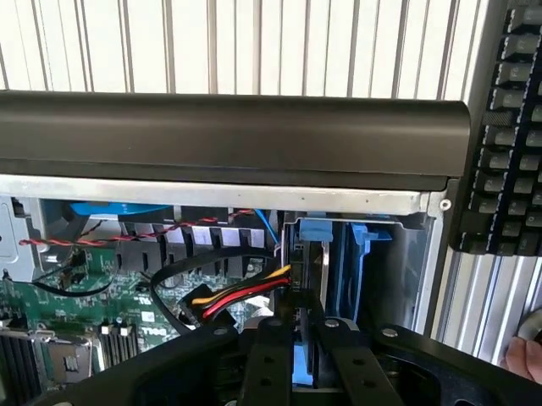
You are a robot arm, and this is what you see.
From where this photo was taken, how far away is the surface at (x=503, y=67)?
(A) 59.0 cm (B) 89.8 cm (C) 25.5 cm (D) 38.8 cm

(C)

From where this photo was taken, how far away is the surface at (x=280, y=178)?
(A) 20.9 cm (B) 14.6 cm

(B)

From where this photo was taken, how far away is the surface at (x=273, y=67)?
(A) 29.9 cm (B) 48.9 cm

(A)

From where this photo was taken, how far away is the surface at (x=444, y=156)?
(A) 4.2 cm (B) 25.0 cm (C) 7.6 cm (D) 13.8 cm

(D)

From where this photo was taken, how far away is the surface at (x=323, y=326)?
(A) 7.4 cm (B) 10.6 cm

(B)

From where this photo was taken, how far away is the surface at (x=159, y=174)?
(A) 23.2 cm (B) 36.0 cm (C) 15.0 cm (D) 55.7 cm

(C)

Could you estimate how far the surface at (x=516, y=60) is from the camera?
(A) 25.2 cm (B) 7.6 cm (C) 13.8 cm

(A)

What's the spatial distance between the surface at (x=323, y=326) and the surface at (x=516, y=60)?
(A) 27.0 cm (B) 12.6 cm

(A)

